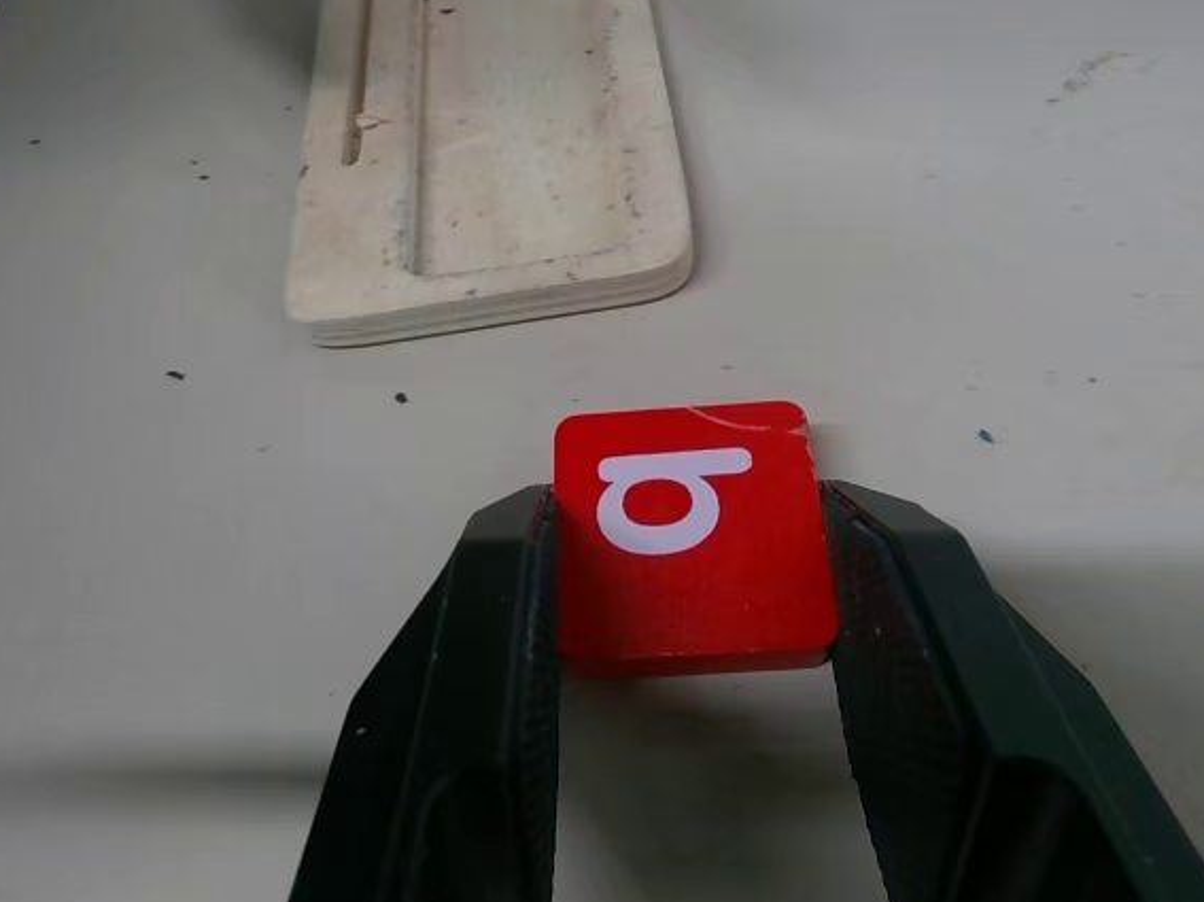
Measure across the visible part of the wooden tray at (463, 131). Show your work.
Real size ≈ 6.4 cm
Edge pixels: (306, 131), (678, 131)
Size in pixels = 678 - 306 = 372 px
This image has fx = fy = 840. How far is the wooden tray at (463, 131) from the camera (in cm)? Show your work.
Depth = focal length · real size / size in pixels = 840 · 6.4 / 372 = 14.5 cm
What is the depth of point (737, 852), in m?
0.085
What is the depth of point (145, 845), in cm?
9.2
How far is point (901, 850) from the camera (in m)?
0.071
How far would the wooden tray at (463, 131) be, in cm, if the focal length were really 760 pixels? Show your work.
Depth = focal length · real size / size in pixels = 760 · 6.4 / 372 = 13.1 cm
